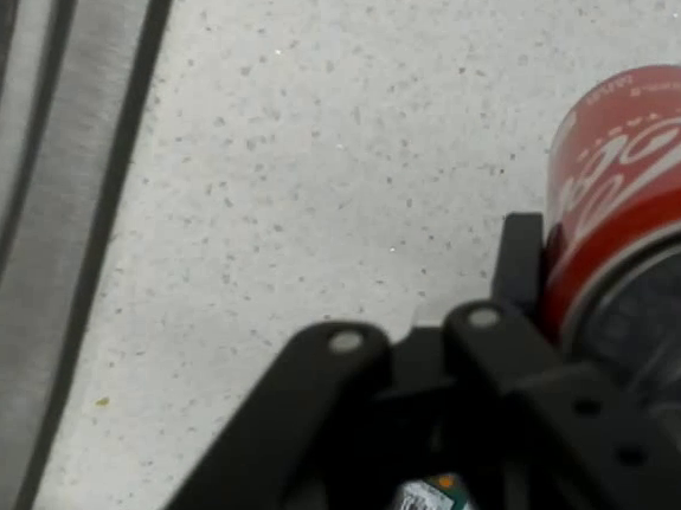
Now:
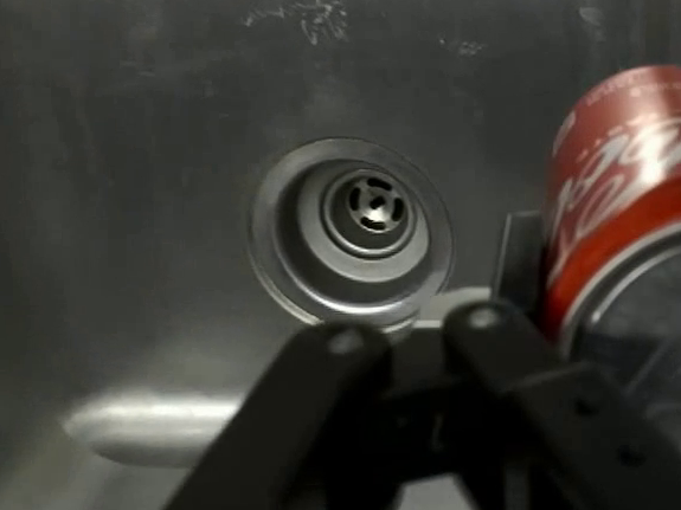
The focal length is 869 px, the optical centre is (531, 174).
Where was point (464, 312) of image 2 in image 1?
on the gripper
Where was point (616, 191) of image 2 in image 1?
moved
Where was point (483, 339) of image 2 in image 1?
on the gripper
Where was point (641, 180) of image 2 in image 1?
moved
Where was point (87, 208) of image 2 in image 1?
out of view
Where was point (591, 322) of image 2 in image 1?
moved
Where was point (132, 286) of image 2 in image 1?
out of view
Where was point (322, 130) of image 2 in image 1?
out of view
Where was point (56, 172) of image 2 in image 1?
out of view
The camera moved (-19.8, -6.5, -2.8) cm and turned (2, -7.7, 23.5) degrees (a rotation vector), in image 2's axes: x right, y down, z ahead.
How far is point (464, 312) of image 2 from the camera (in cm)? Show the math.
In image 1: it moves with the camera, so can't triangulate
Depth by eye ≈ 12.5 cm
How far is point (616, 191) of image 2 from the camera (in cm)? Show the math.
In image 1: it moved, so can't triangulate
Depth by eye ≈ 14.0 cm
